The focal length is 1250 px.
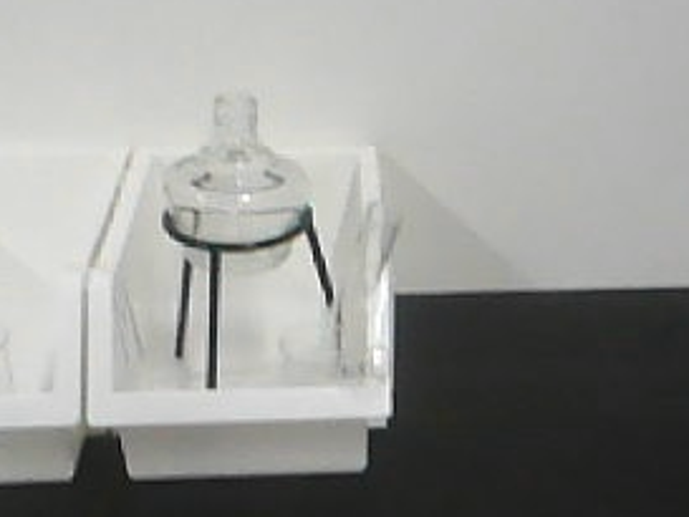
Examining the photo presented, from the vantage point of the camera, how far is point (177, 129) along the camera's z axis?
819mm

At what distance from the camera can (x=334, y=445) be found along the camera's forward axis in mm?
671

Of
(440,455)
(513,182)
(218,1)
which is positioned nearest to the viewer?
(440,455)

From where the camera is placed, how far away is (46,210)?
829 mm

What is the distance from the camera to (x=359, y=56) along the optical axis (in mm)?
798

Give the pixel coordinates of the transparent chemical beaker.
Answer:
(301, 346)

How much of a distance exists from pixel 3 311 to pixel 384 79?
29.4 cm

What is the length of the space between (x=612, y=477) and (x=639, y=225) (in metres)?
0.240

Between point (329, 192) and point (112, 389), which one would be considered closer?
point (112, 389)

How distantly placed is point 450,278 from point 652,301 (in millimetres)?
143

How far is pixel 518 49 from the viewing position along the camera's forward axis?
799 mm

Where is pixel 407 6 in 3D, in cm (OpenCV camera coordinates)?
(4.0, -15.7, 78.4)

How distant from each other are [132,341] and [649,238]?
37.2 centimetres

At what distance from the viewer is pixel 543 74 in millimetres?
807

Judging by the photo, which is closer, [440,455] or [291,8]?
[440,455]

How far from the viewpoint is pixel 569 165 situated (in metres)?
0.838

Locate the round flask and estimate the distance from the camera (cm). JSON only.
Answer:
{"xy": [235, 182], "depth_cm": 67.5}

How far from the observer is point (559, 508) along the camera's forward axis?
65.6cm

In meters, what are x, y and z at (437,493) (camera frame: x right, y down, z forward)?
(0.051, 0.129, 0.670)
